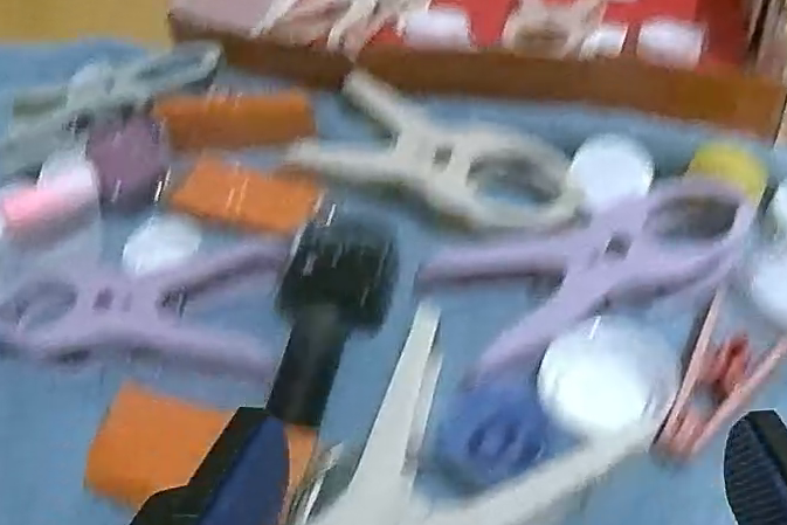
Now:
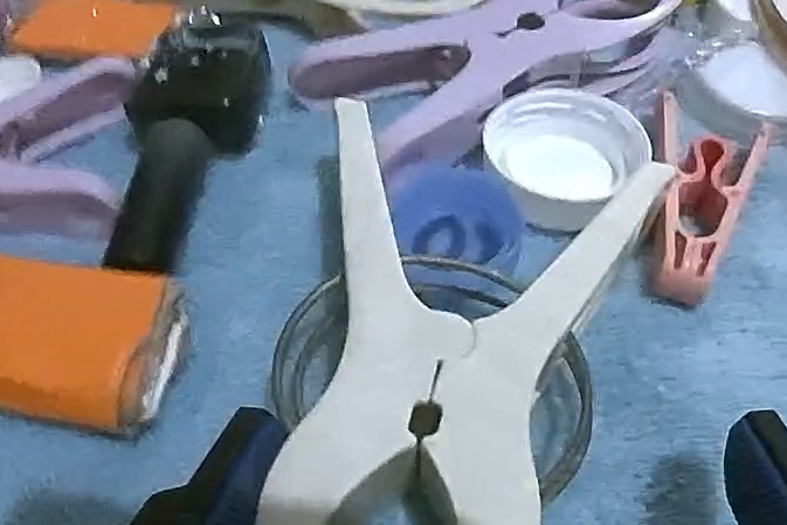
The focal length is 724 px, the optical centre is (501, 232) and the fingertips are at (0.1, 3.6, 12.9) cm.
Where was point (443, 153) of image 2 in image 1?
[536, 359]
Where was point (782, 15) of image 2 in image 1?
out of view
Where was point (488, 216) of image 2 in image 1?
[539, 426]
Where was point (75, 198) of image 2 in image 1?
[236, 358]
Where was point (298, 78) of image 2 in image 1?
[422, 279]
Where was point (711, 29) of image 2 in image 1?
[766, 237]
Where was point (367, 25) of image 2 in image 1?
[481, 231]
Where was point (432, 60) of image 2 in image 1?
[533, 276]
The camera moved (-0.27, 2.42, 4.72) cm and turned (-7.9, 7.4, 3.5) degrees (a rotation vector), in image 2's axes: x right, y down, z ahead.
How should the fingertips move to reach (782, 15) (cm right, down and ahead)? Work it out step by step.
In image 1: out of view, so can't triangulate
Estimated depth ≈ 20.4 cm
Right of the camera ≈ 8.7 cm
Down from the camera ≈ -6.7 cm
Offset = (right, down, depth) − fingertips = (8.7, -6.7, 20.4) − (0.1, 3.6, 12.9) = (8.6, -10.3, 7.5) cm
Between the fingers? no
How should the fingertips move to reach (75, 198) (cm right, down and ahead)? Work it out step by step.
In image 1: (236, 358)
Lens distortion: too large to triangulate
Estimated depth ≈ 14.6 cm
Right of the camera ≈ -9.8 cm
Down from the camera ≈ -0.8 cm
Offset = (right, down, depth) − fingertips = (-9.8, -0.8, 14.6) − (0.1, 3.6, 12.9) = (-9.9, -4.4, 1.7) cm
Between the fingers? no
